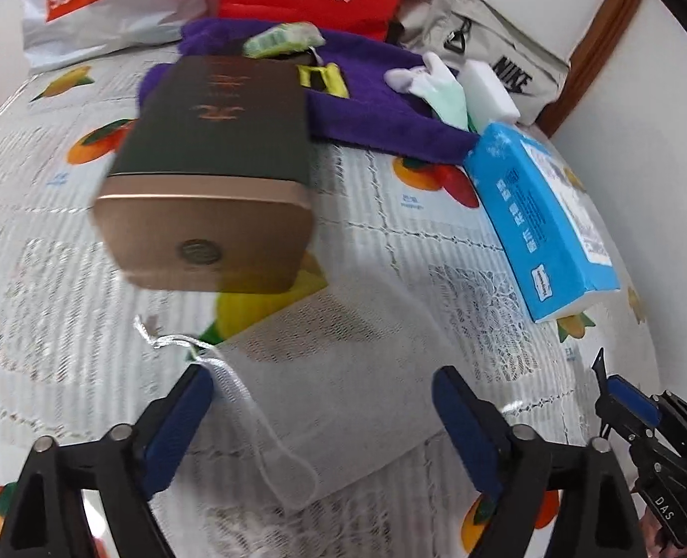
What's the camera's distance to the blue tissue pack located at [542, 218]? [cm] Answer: Roughly 17.9 centimeters.
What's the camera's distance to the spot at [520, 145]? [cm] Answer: Roughly 20.2 centimeters.
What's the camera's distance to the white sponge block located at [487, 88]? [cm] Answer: Roughly 24.2 centimeters.
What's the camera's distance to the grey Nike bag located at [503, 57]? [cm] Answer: Roughly 33.2 centimeters.
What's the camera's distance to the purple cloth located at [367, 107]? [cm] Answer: Roughly 18.8 centimeters.
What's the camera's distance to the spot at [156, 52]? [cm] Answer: Roughly 23.0 centimeters.
